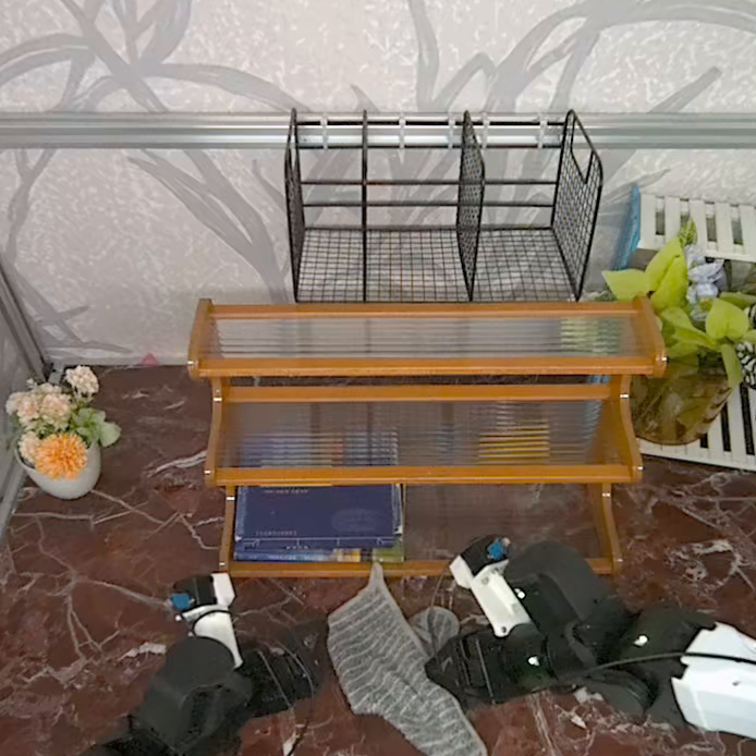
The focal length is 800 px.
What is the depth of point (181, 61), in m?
0.92
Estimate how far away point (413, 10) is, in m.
0.88
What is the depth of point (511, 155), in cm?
102.0
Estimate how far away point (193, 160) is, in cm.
101.5
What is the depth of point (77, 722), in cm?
88.4
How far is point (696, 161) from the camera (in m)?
1.03
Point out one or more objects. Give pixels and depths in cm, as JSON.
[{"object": "green potted plant", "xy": [720, 338], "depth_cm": 92.4}, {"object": "blue book", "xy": [364, 525], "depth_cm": 99.5}, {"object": "flower pot with orange flowers", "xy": [60, 436], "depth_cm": 99.5}, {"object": "black wire mesh organizer", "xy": [382, 210], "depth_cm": 107.3}]
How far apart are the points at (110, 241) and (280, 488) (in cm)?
42.4
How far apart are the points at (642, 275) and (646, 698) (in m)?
0.53
